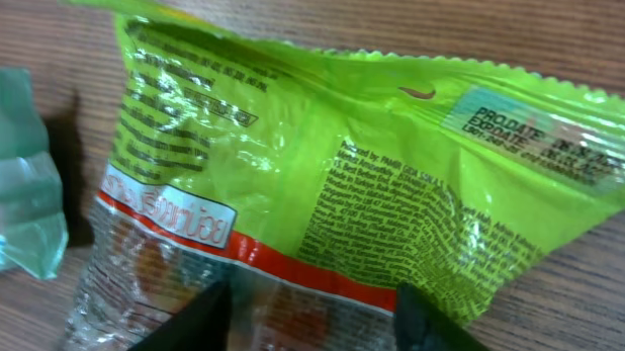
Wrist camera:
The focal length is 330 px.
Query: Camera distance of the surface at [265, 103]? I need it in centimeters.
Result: The camera is 8.9cm from the surface at [265, 103].
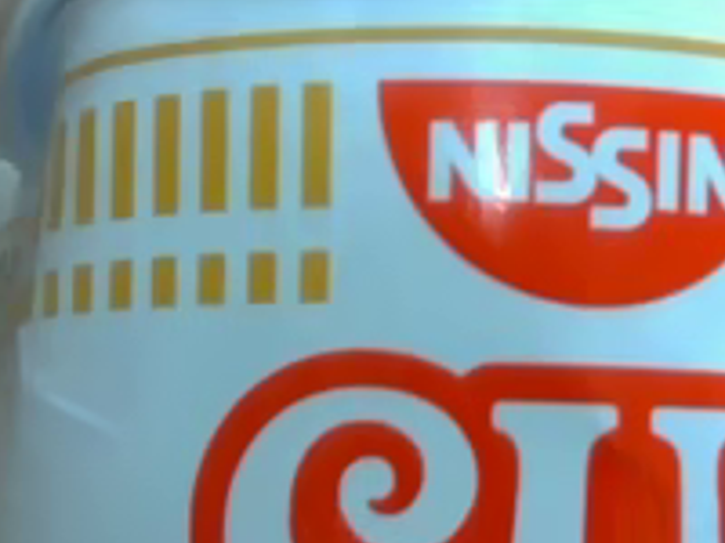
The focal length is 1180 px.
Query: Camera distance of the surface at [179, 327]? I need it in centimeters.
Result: The camera is 6.7cm from the surface at [179, 327].
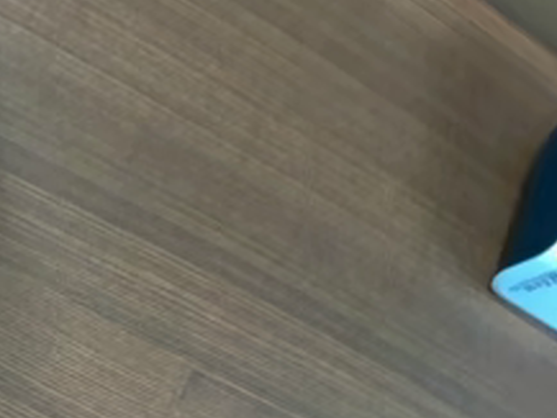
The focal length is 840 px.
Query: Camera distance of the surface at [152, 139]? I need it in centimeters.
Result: The camera is 40.5cm from the surface at [152, 139].
